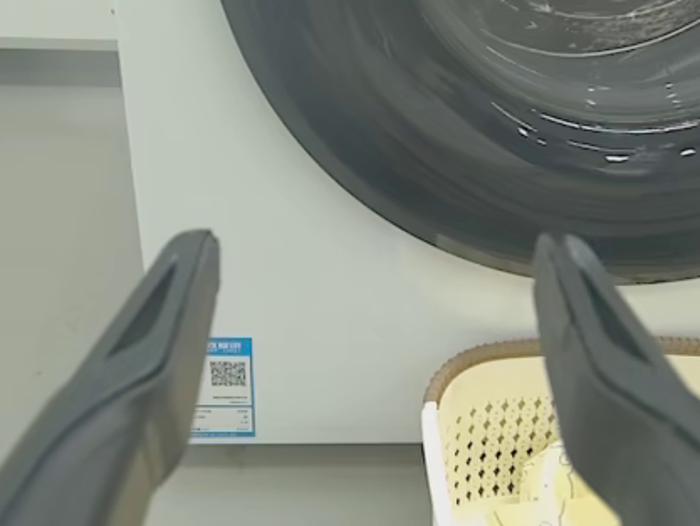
the surface at column 69, row 296 distance to camera = 0.818 meters
Distance (the surface at column 563, row 515, the surface at column 628, row 12) = 0.323 meters
camera-to-surface at column 563, row 515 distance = 0.558 meters
